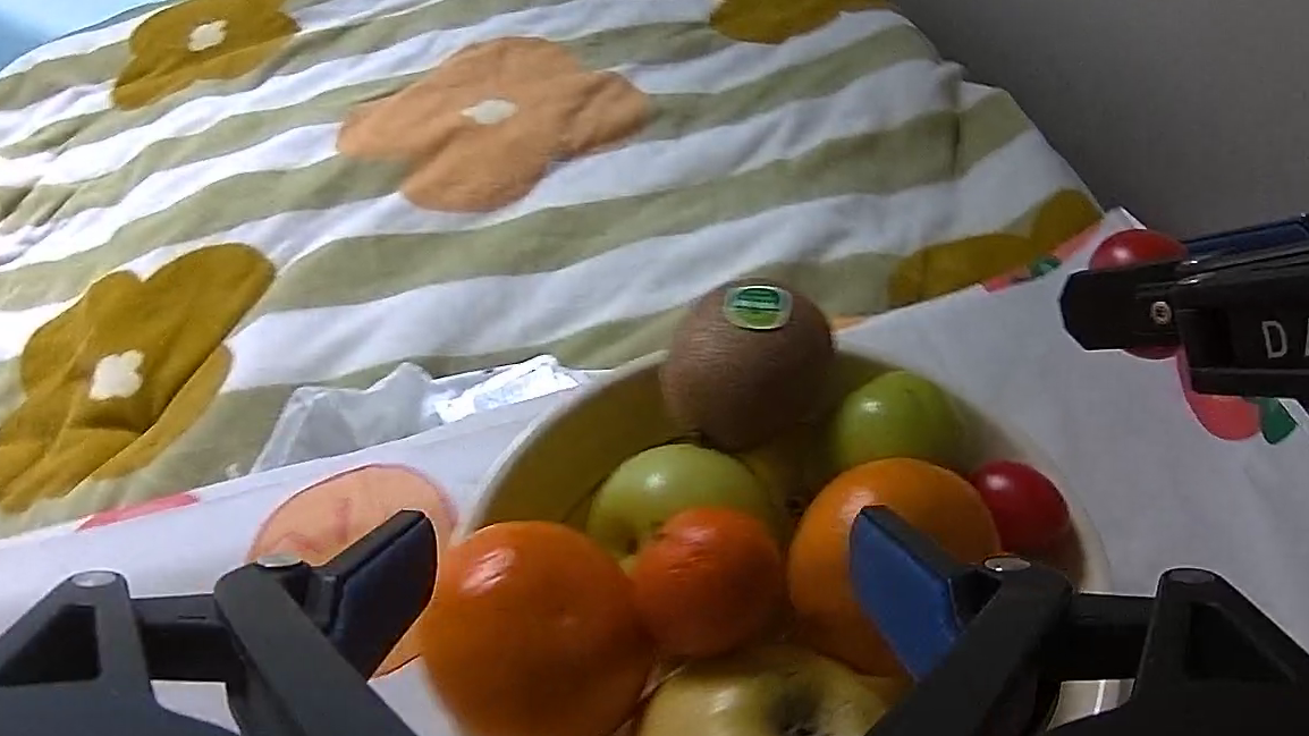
(1) To bring the red cherry tomato seen at (1025, 506) toward the brown kiwi, should the gripper drag it leftward in the image?
Solution: Yes
(2) Would a robot be mistaken if it reported that the brown kiwi appears right of the red cherry tomato seen at (1025, 506) in the camera image?
Solution: Yes
